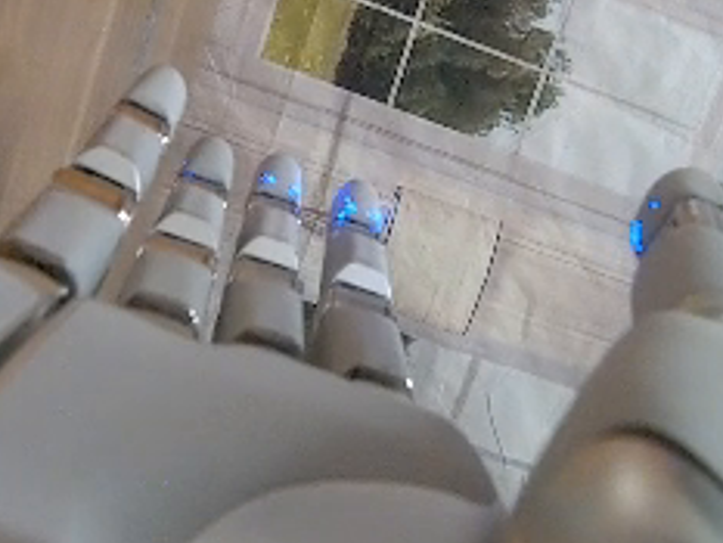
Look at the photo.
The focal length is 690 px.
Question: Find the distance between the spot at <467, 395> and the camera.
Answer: about 0.726 metres

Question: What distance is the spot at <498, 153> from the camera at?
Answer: about 0.657 metres

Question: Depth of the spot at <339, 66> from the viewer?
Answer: about 0.621 metres

